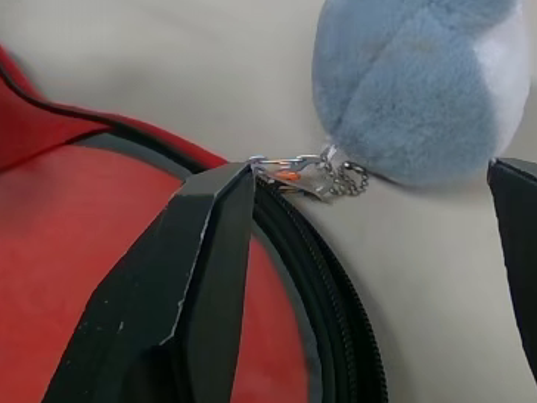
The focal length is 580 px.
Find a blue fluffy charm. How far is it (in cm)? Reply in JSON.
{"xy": [422, 47], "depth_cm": 16.7}
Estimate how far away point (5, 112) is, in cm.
21.3
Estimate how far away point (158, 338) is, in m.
0.061
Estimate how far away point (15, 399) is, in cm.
13.6
